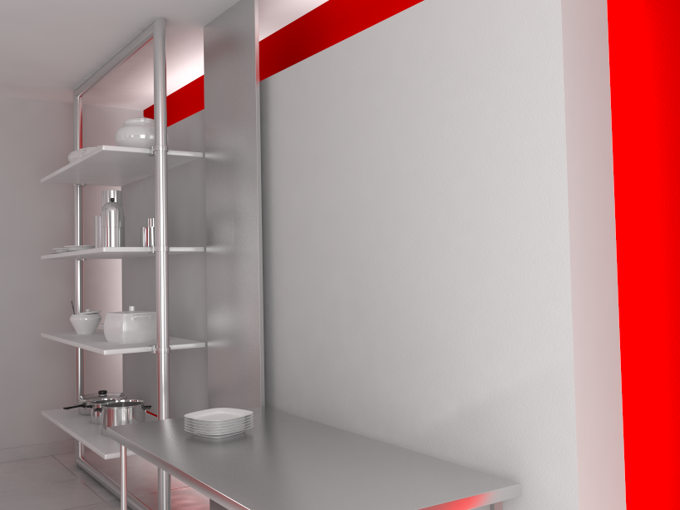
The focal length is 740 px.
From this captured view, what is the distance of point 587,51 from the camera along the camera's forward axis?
6.75ft

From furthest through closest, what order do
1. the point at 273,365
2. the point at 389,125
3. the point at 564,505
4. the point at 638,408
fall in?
1. the point at 273,365
2. the point at 389,125
3. the point at 638,408
4. the point at 564,505

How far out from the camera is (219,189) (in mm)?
3727

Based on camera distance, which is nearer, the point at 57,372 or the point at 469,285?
the point at 469,285

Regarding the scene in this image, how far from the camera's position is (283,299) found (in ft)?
10.9

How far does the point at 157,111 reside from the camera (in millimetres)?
3719

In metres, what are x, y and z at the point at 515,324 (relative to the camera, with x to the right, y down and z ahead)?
(0.51, 0.20, 2.16)

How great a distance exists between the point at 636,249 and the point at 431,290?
66 cm

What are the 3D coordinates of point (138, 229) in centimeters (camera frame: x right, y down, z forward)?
(-137, -18, 502)

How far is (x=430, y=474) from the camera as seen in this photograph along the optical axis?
219 centimetres

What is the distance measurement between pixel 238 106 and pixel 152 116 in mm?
2361

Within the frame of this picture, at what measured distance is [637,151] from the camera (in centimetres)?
215

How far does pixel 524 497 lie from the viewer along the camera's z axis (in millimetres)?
2133

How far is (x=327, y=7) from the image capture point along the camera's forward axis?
356 centimetres

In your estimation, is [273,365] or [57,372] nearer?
[273,365]

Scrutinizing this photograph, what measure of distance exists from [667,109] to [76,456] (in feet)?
14.5

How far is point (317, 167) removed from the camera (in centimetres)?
307

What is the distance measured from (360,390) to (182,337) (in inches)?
71.8

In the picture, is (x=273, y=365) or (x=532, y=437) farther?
(x=273, y=365)

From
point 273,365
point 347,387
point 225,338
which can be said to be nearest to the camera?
point 347,387

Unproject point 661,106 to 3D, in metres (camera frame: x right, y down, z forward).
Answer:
(0.91, -0.42, 2.08)

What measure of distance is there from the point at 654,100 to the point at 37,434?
4808 millimetres

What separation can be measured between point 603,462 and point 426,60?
54.3 inches
